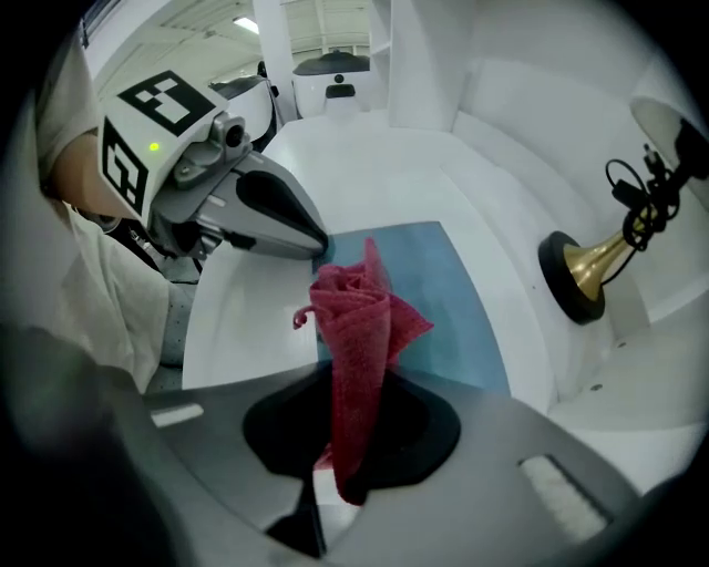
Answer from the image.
**Please determine how far apart the blue notebook at (x=449, y=299) and pixel (x=413, y=265) are. Report lengths in cm. A rough figure will do. Spell it out.**
five centimetres

**I'm wondering how far pixel (x=493, y=156) is from pixel (x=349, y=403). Report lengths in cm. A rough figure will do. Spell it out.**
fifty-three centimetres

**Compare the depth of pixel (x=392, y=184) and the blue notebook at (x=449, y=299); which is closer to the camera?**
the blue notebook at (x=449, y=299)

**closest to cam between pixel (x=493, y=156) and pixel (x=349, y=403)?**
pixel (x=349, y=403)

**Depth of pixel (x=415, y=163) from the viewer? Report lengths in cm. A rough figure will do. Spell it out.**
twenty-six centimetres

**Tell me the distance from the camera to pixel (x=317, y=137). Report lengths in cm. A rough figure will do. Spell it out.**
thirty-seven centimetres

**What distance separates pixel (x=392, y=184) from pixel (x=268, y=356)? Report lengths in cm. A rough figure will do. Spell it out.**
twenty-six centimetres

**Pixel (x=268, y=356) closer than 30 centimetres to the lens?**
yes

